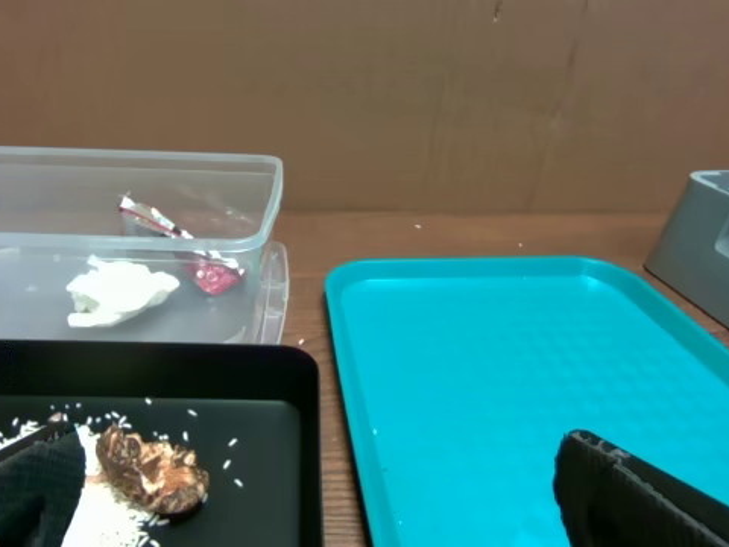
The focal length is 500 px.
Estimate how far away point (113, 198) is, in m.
0.477
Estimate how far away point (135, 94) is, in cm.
52.0
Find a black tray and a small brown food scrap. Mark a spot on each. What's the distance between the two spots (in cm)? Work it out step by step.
Black tray: at (245, 386), depth ~ 32.5 cm
Small brown food scrap: at (154, 471), depth ~ 25.0 cm
Gap in the image plane ~ 4.4 cm
Depth gap = 32.5 - 25.0 = 7.5 cm
Distance = sqrt(gap in the image plane**2 + depth gap**2) = sqrt(4.4**2 + 7.5**2) = 8.7 cm
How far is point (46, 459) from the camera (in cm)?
8.3
